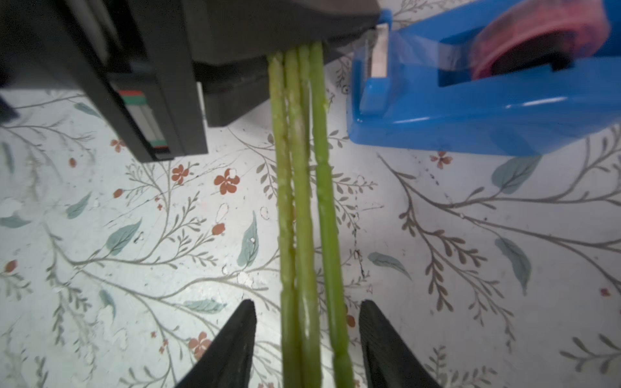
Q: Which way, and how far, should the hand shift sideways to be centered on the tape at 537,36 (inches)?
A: right: 3.2 inches
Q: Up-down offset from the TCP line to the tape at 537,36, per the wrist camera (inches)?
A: up: 3.9 inches
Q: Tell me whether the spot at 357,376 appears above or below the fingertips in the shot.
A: below
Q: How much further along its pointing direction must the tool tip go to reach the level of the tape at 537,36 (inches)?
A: ~1.2 inches
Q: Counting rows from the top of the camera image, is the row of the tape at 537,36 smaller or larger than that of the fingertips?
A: smaller
